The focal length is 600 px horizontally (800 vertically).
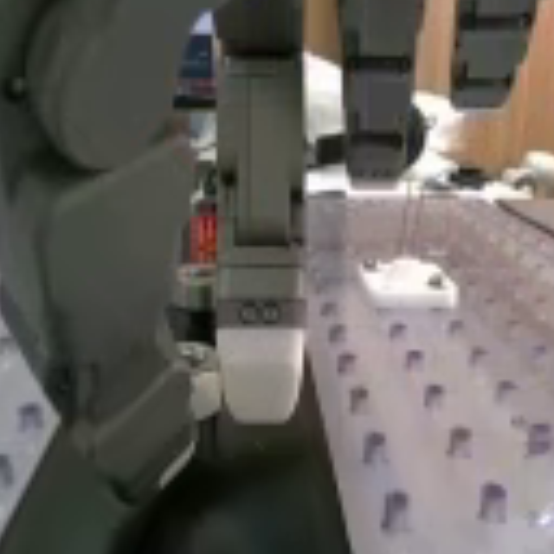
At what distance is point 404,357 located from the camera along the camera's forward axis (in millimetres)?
211

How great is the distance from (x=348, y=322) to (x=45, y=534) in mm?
145

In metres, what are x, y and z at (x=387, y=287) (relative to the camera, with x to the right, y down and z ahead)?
(0.048, 0.004, 0.256)

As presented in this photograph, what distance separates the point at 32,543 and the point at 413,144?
98.9cm

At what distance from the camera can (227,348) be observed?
142 mm

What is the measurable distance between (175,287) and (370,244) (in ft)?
0.565

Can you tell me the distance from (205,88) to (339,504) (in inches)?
39.42

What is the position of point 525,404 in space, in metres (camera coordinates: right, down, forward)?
(0.078, 0.030, 0.177)

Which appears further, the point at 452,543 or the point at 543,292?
the point at 543,292

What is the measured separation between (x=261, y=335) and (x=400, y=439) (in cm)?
5.0

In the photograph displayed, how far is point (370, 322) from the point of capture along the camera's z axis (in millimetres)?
241

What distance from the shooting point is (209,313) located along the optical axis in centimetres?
20.4

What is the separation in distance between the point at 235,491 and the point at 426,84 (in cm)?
256.5

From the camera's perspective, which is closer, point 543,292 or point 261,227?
point 261,227

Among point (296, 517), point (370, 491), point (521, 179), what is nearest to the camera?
point (296, 517)

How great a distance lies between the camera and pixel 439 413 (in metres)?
0.175

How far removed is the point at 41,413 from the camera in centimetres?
18.0

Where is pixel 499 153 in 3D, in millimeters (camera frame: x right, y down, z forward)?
(1009, -423, 2616)

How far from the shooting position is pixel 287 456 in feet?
0.458

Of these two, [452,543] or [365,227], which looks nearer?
[452,543]

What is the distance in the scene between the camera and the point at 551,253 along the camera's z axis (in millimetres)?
331

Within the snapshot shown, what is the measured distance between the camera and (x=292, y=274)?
0.473 feet

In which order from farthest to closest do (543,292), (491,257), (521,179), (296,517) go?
1. (521,179)
2. (491,257)
3. (543,292)
4. (296,517)
